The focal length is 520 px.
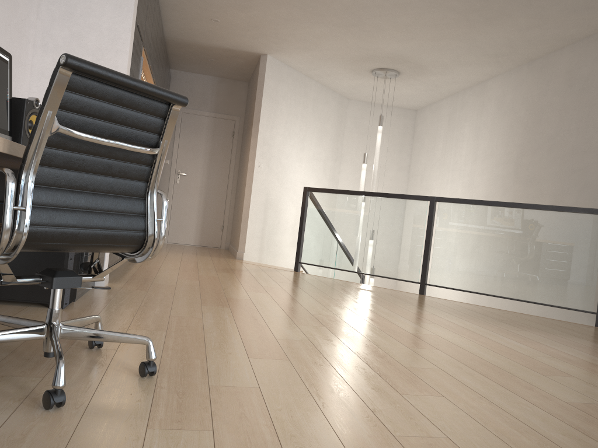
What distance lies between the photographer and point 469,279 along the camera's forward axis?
5003 millimetres

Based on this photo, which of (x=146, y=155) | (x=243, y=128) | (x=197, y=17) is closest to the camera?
(x=146, y=155)

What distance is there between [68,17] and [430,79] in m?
4.88

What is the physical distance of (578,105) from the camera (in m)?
5.05

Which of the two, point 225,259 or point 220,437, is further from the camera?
point 225,259

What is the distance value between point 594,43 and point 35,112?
4.88 meters

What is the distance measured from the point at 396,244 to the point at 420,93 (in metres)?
3.26

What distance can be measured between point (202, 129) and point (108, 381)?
6774 millimetres

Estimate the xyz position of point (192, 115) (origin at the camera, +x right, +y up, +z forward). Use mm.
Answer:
(-1669, 1697, 8111)

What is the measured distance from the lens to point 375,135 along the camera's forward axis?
8.73m

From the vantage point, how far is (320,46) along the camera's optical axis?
20.4 feet

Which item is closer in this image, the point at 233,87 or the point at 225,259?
the point at 225,259

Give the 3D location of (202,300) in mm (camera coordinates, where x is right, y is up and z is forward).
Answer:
(-642, -513, 3463)

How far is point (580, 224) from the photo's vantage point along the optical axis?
14.8 ft

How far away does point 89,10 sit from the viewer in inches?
138

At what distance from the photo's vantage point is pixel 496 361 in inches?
106

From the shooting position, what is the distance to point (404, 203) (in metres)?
5.41

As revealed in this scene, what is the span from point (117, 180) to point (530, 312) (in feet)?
16.0

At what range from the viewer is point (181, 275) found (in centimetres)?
458

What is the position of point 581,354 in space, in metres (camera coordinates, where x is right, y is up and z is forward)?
(1.71, -0.79, 3.13)

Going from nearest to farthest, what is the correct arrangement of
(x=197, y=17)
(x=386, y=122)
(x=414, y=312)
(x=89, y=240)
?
(x=89, y=240), (x=414, y=312), (x=197, y=17), (x=386, y=122)

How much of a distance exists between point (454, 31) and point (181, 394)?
4801 millimetres

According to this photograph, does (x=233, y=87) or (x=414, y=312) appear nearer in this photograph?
(x=414, y=312)
